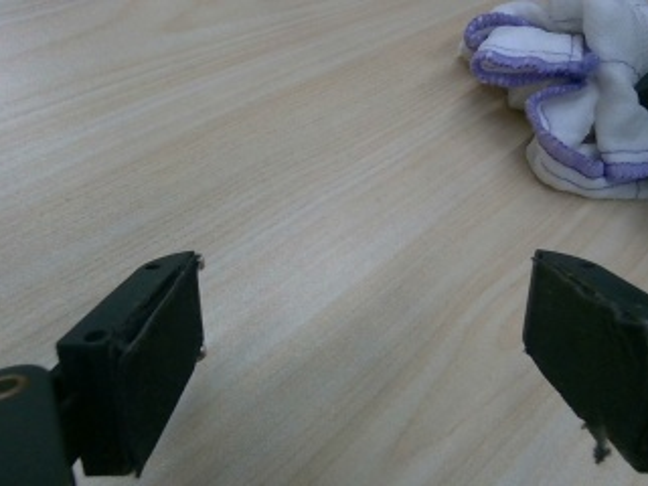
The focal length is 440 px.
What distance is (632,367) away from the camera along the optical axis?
65 millimetres

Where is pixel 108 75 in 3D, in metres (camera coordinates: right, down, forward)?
(-0.080, -0.062, 0.163)

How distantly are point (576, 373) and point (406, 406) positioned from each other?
2.07 inches

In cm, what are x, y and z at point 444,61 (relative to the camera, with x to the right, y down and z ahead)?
(5.8, -8.7, 21.1)

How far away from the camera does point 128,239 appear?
0.429 ft

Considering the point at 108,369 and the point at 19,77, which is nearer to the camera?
the point at 108,369

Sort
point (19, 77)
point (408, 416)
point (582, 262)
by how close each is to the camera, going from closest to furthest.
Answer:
1. point (582, 262)
2. point (408, 416)
3. point (19, 77)

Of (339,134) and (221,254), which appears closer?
(221,254)

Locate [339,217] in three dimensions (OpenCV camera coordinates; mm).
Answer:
(5, -9, 150)

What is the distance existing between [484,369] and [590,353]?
6.0 centimetres

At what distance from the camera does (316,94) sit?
0.180 metres

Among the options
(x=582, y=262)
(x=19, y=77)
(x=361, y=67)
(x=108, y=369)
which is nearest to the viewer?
(x=108, y=369)

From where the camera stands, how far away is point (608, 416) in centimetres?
7.1

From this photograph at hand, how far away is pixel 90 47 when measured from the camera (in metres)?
0.169

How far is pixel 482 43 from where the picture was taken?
0.178 m

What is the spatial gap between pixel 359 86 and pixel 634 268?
0.132m

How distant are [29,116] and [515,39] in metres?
0.181

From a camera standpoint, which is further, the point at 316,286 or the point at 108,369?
the point at 316,286

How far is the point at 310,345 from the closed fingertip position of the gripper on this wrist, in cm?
2.9

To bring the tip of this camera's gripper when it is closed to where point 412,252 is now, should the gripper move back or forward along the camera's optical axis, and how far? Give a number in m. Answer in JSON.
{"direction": "forward", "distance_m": 0.036}

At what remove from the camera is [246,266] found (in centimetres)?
13.4

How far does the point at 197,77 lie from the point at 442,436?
0.152 metres

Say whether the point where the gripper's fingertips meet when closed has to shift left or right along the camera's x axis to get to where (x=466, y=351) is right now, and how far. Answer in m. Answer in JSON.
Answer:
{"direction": "right", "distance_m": 0.033}

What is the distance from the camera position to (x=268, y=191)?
0.492ft

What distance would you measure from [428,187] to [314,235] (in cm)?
5.1

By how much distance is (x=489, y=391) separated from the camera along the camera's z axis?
5.07 inches

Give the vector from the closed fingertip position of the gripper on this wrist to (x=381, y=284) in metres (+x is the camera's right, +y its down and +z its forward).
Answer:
(0.007, 0.006, 0.027)
